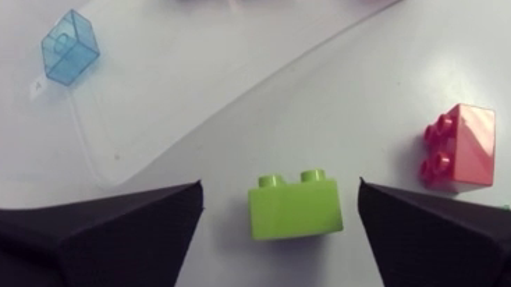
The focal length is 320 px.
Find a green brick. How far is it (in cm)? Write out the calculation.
Location: (294, 208)
Edge pixels: (249, 210), (337, 199)
Apparent size = sqrt((337 - 249)**2 + (210 - 199)**2) = 89 px
Actual size ~ 3.1 cm
Distance from the camera = focal length * actual size / apparent size = 320 * 3.1 / 89 = 11.1 cm
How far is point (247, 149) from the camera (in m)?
0.14
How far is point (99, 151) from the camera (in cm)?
15.1
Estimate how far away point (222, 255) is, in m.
0.13
